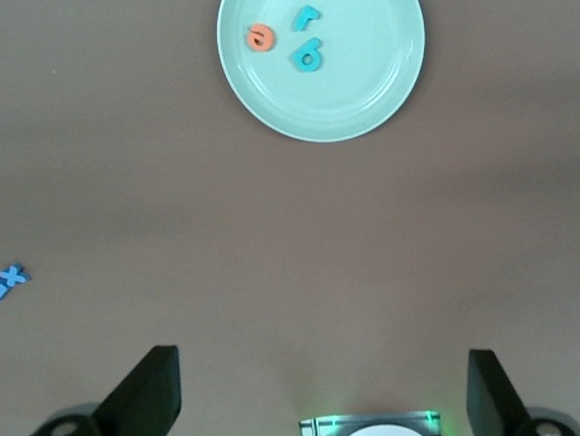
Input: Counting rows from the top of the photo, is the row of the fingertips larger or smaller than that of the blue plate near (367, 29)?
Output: Larger.
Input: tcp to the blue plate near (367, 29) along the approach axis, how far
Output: 13.5 inches.
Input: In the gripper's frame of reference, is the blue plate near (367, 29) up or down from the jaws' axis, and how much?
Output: 6.7 inches up.
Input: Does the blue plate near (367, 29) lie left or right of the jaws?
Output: Right.
